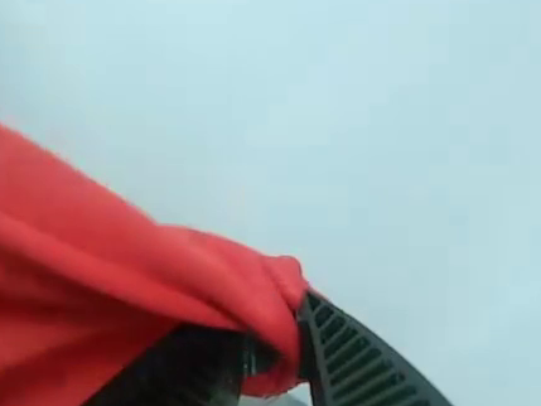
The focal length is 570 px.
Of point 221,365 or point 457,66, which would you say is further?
point 457,66

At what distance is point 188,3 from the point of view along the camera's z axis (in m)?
0.502

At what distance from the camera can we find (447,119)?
20.75 inches

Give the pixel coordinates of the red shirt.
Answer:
(56, 270)

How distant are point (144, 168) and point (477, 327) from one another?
397 mm

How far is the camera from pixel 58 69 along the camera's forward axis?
517 mm

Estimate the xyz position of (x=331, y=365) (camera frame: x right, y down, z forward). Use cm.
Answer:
(1.1, 3.0, 10.4)

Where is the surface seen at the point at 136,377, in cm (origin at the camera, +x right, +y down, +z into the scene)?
(-2.3, 3.0, 10.1)

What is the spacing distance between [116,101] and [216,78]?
9.2 centimetres

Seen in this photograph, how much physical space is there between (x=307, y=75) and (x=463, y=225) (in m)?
0.224

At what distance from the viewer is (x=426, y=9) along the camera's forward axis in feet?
1.583

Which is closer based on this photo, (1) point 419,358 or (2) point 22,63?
(2) point 22,63

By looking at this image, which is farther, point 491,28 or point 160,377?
point 491,28

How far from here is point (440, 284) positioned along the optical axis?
24.07 inches

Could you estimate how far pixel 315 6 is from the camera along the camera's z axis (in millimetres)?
489

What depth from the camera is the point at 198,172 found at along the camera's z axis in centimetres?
56.4

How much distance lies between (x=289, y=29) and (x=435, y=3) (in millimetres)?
128

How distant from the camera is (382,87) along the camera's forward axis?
519mm
